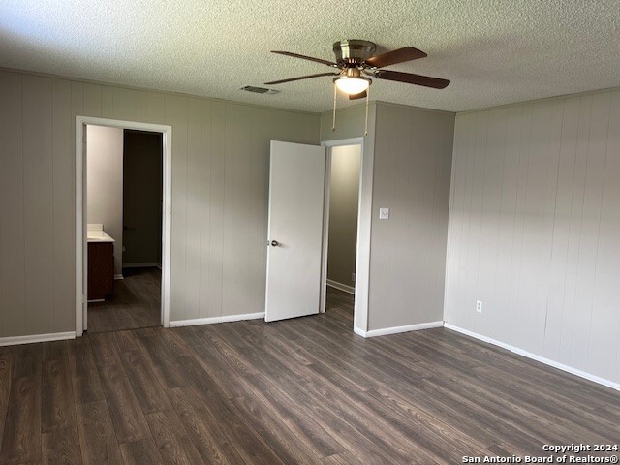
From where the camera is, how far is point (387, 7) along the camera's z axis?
2.29 meters

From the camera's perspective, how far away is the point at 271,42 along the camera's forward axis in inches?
115

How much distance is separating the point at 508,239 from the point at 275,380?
8.47 ft

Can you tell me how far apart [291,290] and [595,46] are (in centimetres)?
362

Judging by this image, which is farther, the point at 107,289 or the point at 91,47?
the point at 107,289

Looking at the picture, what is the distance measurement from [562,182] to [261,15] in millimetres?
3002

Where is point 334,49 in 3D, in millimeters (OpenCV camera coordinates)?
(151, -1118, 2895)

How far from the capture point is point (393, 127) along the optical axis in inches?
185

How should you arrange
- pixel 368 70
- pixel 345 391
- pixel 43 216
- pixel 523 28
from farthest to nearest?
pixel 43 216, pixel 345 391, pixel 368 70, pixel 523 28

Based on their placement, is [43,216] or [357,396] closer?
[357,396]

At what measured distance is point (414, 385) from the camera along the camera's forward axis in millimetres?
3643

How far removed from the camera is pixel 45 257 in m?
4.19

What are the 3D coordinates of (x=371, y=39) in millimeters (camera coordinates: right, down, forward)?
(358, -1125, 2752)

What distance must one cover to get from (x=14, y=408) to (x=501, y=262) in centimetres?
417

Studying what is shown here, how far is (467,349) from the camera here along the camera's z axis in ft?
14.8

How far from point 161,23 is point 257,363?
2.65m

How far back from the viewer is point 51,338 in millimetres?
4262

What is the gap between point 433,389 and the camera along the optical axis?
11.7 feet

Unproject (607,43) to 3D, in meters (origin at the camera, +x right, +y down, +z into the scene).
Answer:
(1.66, -1.06, 2.64)

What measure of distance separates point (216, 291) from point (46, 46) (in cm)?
276

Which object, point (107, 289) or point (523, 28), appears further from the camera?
point (107, 289)

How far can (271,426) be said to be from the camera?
2922 millimetres

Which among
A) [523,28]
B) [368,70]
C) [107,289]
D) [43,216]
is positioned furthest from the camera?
[107,289]
